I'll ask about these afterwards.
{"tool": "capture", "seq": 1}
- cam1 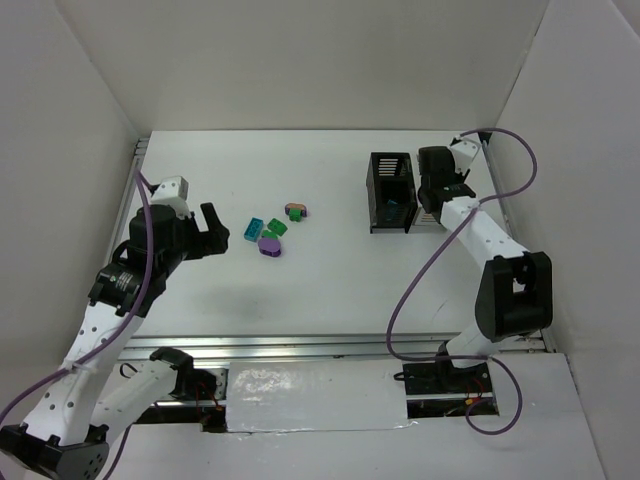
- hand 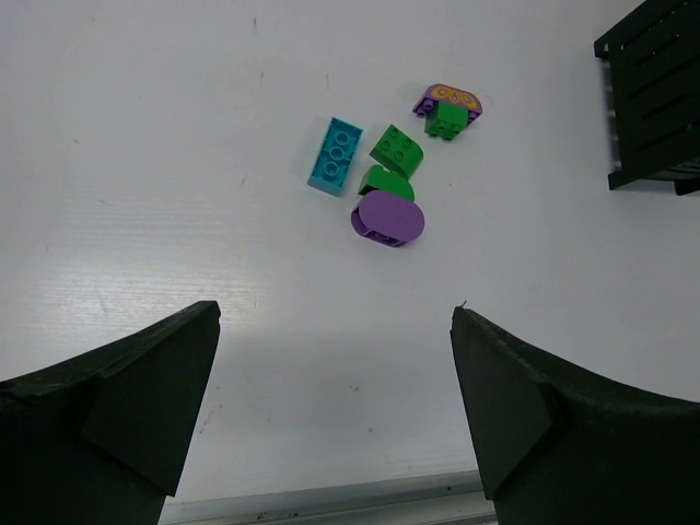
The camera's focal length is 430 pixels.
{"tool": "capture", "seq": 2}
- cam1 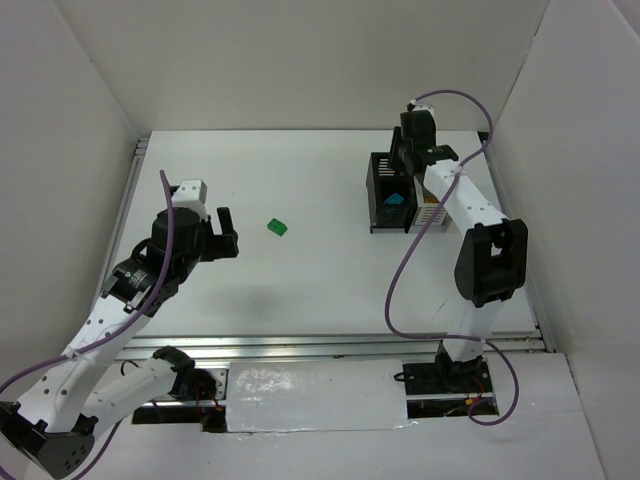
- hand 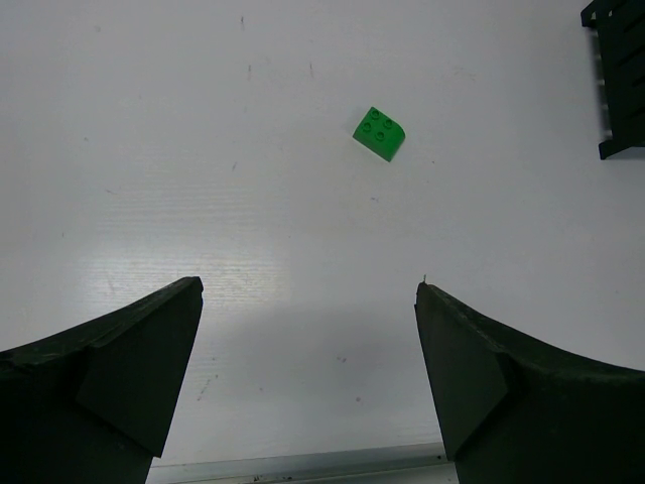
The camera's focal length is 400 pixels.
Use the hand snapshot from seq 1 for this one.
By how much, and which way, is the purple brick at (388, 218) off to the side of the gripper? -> Should be 3.9 cm right.
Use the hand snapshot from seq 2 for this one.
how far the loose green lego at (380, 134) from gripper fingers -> Approximately 28.1 cm.
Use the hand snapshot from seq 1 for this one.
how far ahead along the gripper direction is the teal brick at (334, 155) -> Roughly 25.3 cm ahead of the tips.
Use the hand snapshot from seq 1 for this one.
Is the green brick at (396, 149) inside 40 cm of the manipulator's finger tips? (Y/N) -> Y
